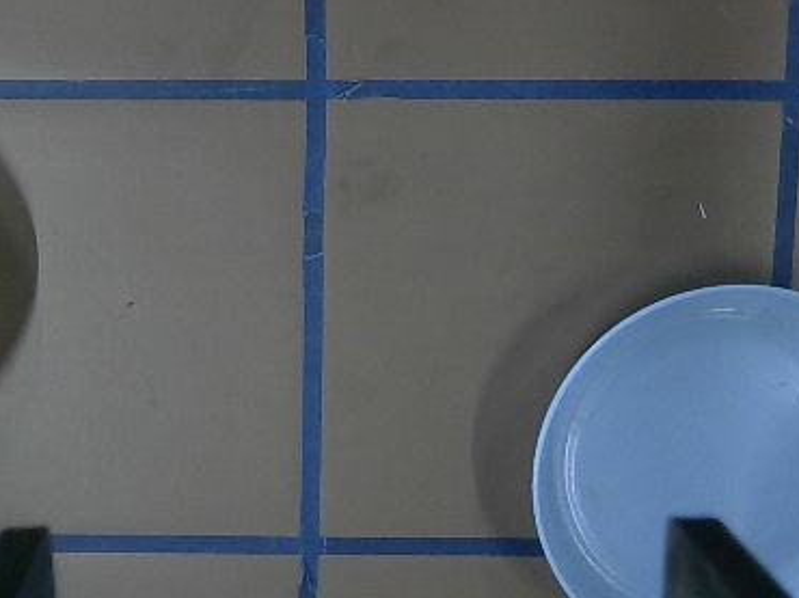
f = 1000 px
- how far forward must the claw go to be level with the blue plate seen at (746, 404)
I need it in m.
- about 0.346 m
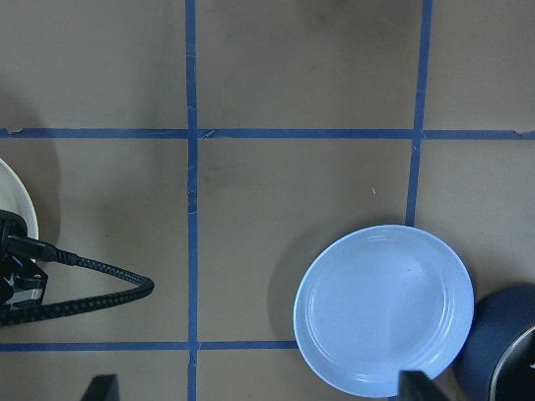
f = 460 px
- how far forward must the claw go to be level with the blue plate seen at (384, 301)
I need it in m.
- about 0.352 m
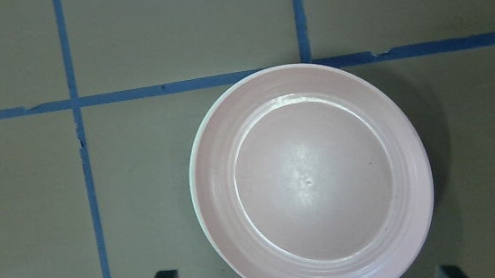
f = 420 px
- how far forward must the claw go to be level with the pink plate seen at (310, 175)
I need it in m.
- about 0.212 m
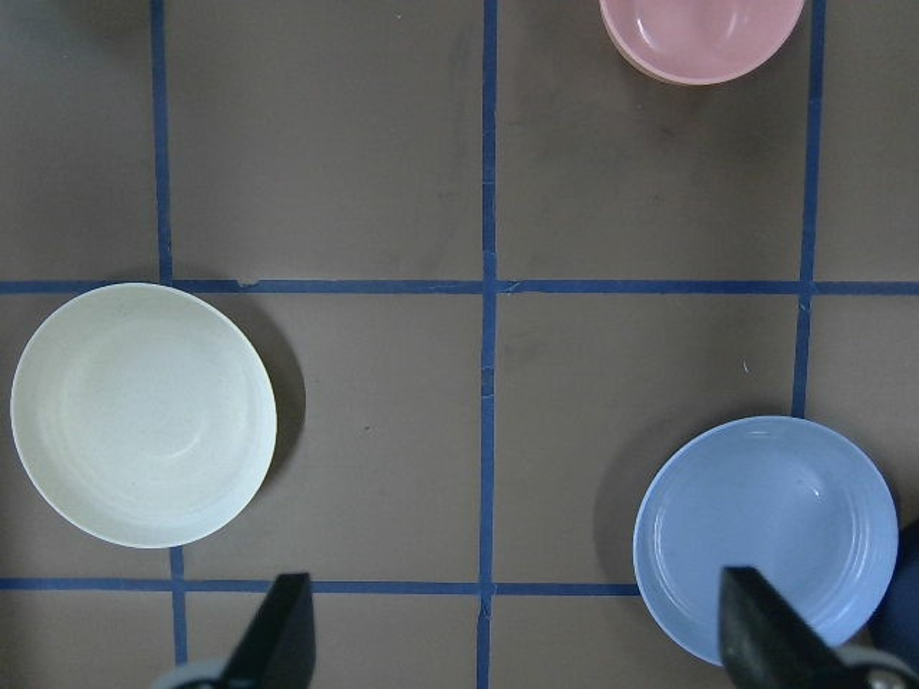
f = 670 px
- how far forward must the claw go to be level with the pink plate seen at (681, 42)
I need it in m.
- about 0.348 m
